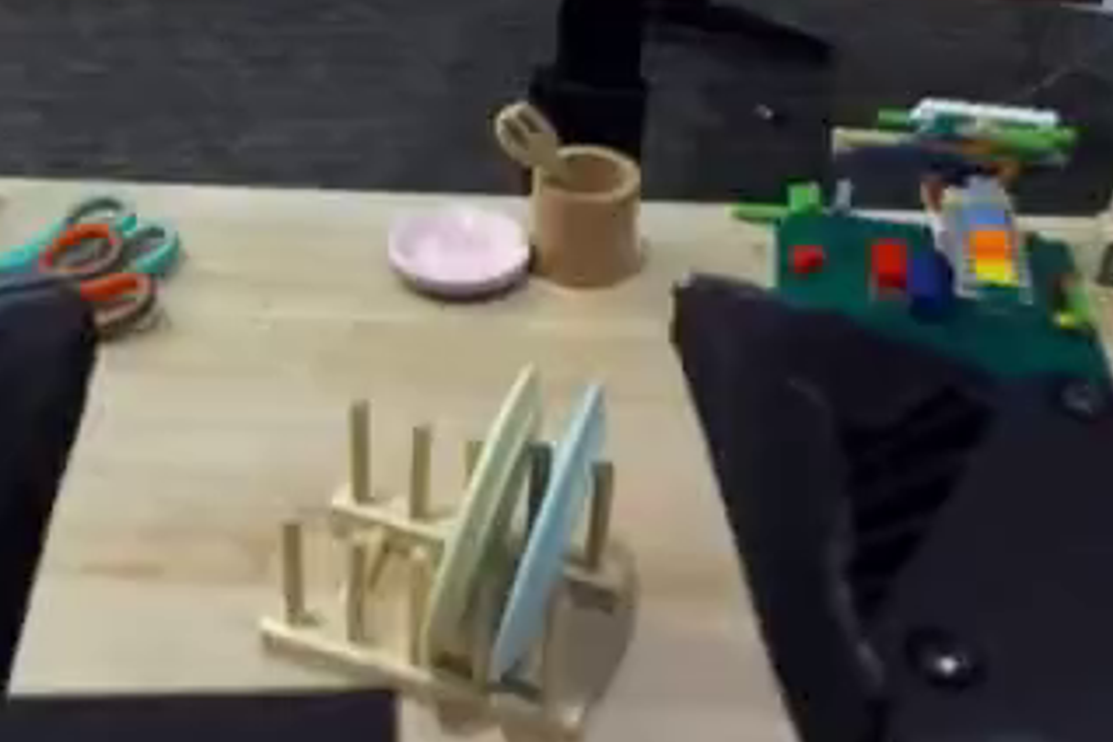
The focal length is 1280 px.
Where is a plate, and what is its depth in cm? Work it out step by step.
Position in the image: (589, 421)
Edge pixels: (505, 674), (598, 388)
Apparent size = √((598 − 505)² + (674 − 388)²) = 301 px
Physical size ≈ 10.2 cm
Depth = focal length × physical size ÷ apparent size = 1280 × 10.2 ÷ 301 = 43.4 cm
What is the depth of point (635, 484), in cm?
57.6
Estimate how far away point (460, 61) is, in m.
2.942
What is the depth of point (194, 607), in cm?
52.1
